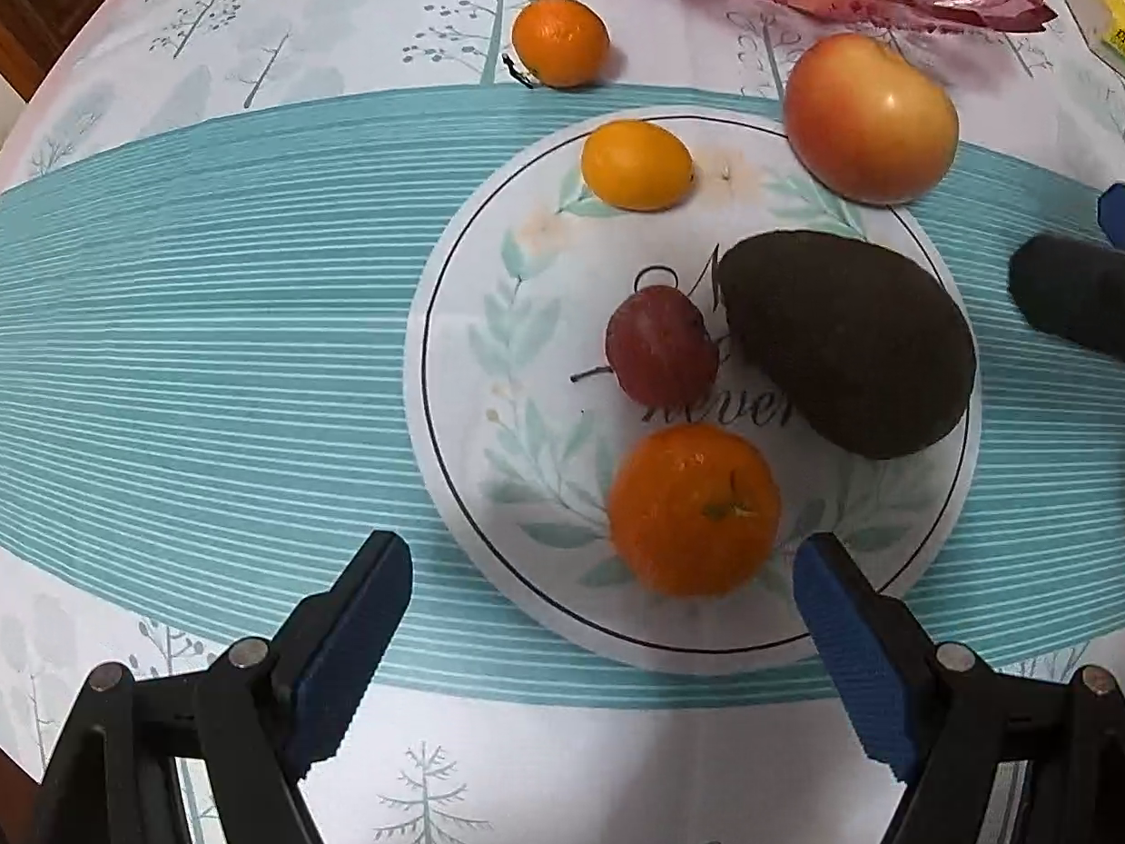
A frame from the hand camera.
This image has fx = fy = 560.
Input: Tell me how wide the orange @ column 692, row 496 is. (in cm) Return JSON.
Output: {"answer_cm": 4.3}
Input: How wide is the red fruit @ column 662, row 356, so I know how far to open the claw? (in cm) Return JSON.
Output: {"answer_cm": 2.7}
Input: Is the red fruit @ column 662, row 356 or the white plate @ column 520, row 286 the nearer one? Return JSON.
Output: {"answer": "red fruit"}
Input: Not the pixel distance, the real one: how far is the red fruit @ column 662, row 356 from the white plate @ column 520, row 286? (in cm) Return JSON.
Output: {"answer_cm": 6.3}
